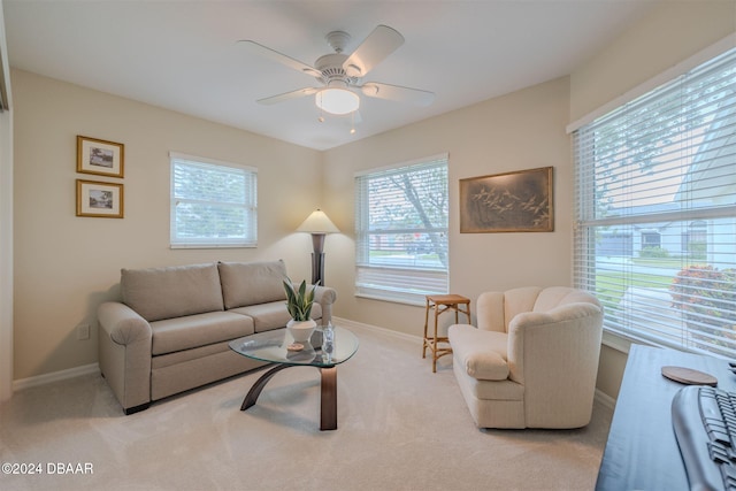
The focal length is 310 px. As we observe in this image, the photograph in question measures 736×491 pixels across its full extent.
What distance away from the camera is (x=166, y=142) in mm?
3279

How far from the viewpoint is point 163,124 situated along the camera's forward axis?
3262mm

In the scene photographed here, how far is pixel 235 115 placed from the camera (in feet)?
11.4

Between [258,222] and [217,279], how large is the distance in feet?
3.39

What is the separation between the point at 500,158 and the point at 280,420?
9.54ft

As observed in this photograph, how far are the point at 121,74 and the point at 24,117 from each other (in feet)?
2.75

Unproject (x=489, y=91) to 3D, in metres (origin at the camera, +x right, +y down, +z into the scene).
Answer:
(1.14, -1.44, 2.94)

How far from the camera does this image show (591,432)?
1937 millimetres

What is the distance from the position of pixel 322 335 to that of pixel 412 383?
0.87 m

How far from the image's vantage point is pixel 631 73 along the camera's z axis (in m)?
2.06

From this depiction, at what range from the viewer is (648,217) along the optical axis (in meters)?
1.97

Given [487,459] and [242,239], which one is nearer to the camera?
[487,459]

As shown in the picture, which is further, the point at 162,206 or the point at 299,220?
the point at 299,220

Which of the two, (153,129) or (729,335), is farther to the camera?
(153,129)

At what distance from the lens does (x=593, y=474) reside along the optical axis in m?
1.57

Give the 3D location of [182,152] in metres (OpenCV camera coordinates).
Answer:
(-2.01, -1.01, 3.39)

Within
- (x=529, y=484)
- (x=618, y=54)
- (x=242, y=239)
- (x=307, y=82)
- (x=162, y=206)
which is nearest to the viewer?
(x=529, y=484)

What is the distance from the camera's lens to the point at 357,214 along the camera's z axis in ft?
14.4

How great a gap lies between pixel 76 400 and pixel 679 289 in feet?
13.4

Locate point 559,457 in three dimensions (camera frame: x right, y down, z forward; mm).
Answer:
(1049, 1159, 1720)

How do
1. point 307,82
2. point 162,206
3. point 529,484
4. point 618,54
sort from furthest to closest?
point 162,206
point 307,82
point 618,54
point 529,484

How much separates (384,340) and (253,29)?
3.19m

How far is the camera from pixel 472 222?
10.7 feet
